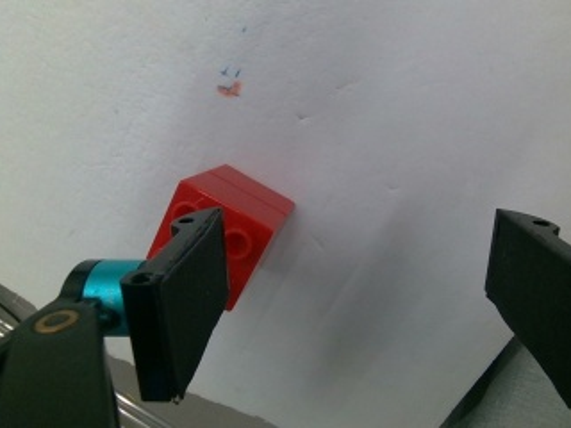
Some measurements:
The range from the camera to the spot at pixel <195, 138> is 151 millimetres.
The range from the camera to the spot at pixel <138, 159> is 158 millimetres.
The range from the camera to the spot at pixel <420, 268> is 144 millimetres.
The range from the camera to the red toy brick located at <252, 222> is 114 millimetres.
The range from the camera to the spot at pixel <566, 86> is 120 millimetres.
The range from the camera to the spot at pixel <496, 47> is 122 millimetres.
